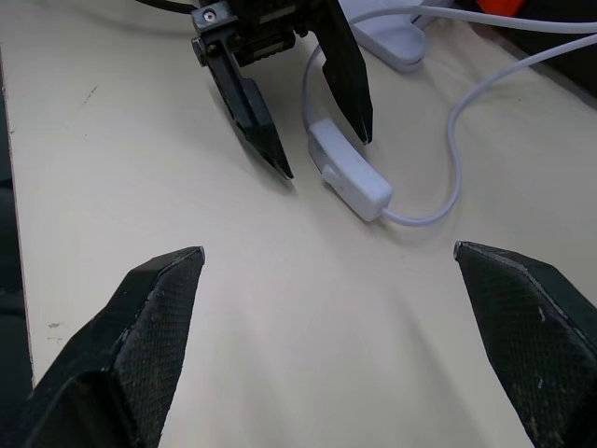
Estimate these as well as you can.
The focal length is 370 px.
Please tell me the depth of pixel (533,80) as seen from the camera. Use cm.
Approx. 27.1cm

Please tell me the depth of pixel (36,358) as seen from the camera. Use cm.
Approx. 15.3cm

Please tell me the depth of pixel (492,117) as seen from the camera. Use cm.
Approx. 25.2cm

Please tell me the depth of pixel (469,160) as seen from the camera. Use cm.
Approx. 23.2cm

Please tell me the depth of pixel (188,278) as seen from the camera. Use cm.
Approx. 9.2cm

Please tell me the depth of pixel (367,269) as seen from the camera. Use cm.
Approx. 19.2cm

